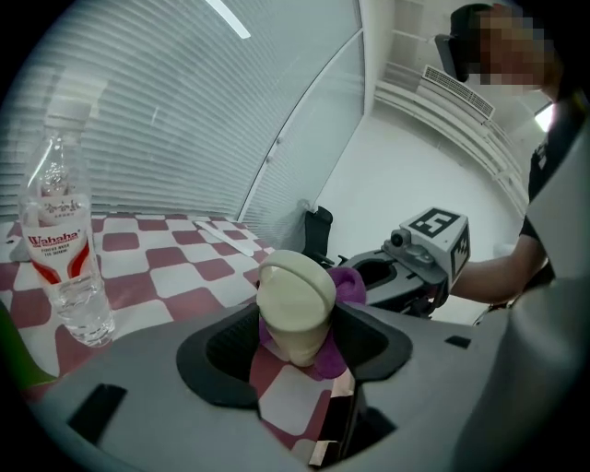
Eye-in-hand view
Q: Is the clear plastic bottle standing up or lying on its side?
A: Standing up
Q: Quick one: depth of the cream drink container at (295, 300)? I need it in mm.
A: About 86 mm.
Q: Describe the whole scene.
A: A dark grey gripper is close to a cream-coloured object with a rounded top, with something purple around it, over a red and white checked tablecloth. A clear plastic bottle is on the left, in front of a wall of blinds behind glass. On the right, a person in a dark cap and dark top, with a blurred face, is near a second device with a black and white marker on it.
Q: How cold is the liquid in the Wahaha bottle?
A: The photo can't show the temperature of the liquid.
